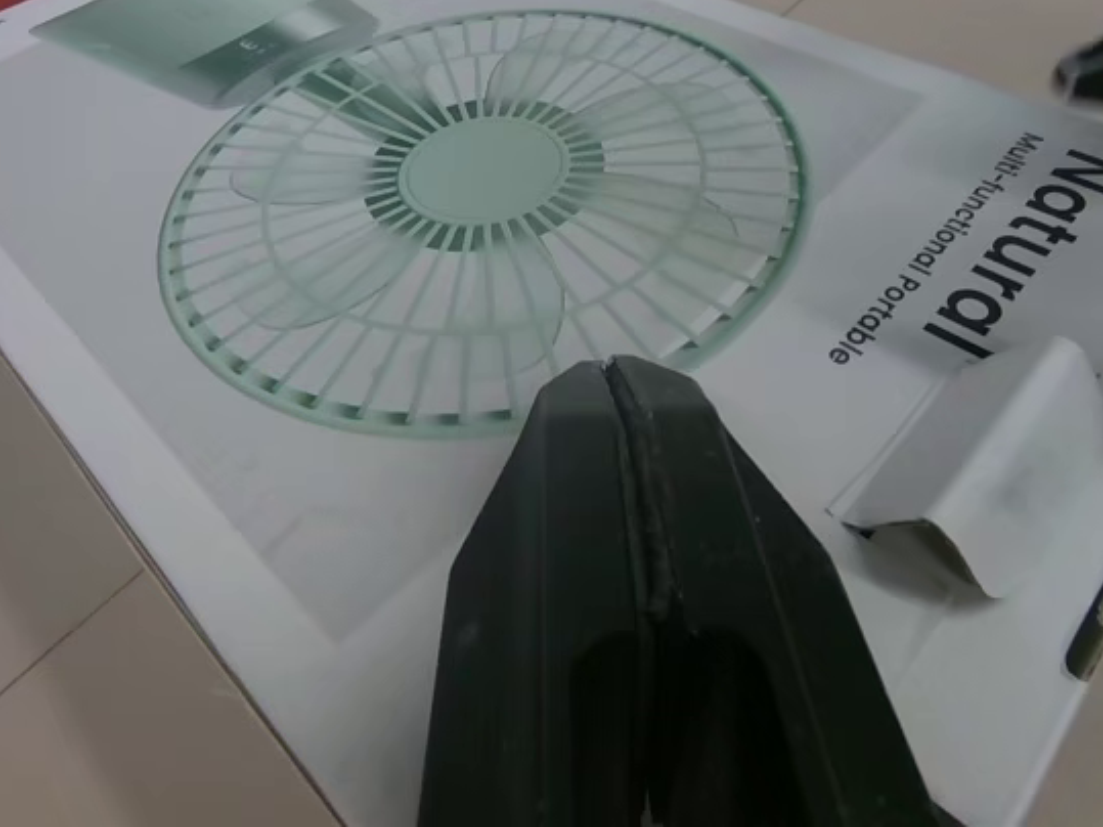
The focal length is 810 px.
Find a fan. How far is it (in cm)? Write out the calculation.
Position in the image: (475, 203)
Opposite edges: (173, 317), (786, 120)
Size in pixels = √((786 − 173)² + (317 − 120)²) = 644 px
Real size ≈ 10.6 cm
Distance = focal length × real size / size in pixels = 810 × 10.6 / 644 = 13.3 cm
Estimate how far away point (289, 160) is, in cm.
14.6
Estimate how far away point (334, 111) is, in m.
0.155
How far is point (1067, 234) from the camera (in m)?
0.119
